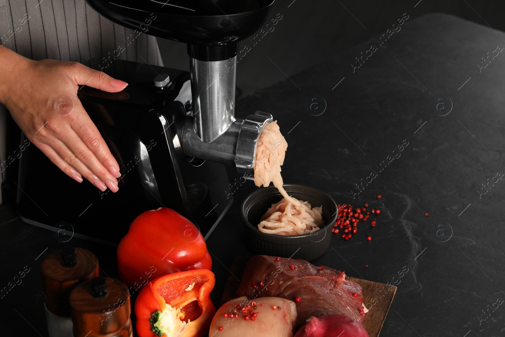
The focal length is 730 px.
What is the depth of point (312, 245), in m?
0.88
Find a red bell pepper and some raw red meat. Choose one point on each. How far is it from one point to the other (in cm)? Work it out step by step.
Red bell pepper: at (159, 247), depth ≈ 81.6 cm
Raw red meat: at (302, 286), depth ≈ 79.1 cm
Difference across the image ≈ 16.3 cm
Depth difference = 81.6 − 79.1 = 2.5 cm
Total distance = √(difference across the image² + depth difference²) = √(16.3² + 2.5²) = 16.5 cm
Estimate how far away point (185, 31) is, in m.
0.74
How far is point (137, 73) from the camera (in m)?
0.88
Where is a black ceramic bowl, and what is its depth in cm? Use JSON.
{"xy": [288, 242], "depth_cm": 85.7}
